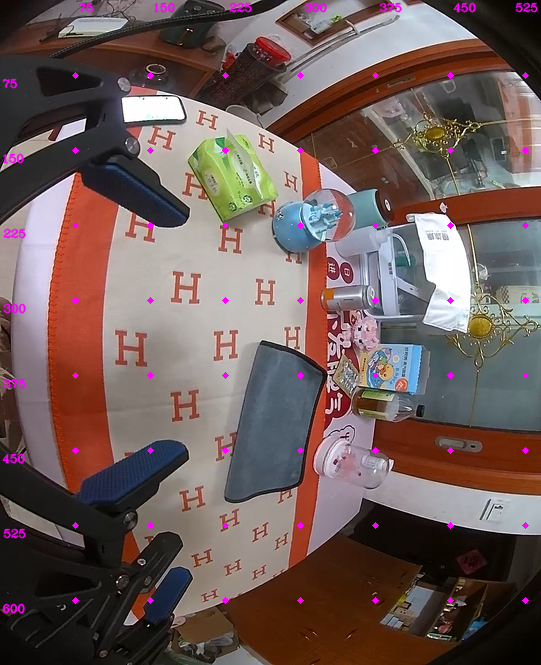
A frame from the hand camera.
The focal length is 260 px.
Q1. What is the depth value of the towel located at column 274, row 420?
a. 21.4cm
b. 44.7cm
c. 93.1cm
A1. b

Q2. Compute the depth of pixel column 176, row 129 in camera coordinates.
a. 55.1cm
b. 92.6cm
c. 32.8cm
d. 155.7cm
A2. c

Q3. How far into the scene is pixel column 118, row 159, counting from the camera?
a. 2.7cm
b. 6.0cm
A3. b

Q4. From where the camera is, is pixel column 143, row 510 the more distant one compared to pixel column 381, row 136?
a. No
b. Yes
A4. a

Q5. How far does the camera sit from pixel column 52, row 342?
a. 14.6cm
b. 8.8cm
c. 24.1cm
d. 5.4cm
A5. c

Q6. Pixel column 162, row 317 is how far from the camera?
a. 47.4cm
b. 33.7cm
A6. b

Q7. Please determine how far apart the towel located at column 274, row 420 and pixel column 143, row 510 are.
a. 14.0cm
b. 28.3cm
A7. b

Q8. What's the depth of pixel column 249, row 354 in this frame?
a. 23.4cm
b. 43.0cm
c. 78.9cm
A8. b

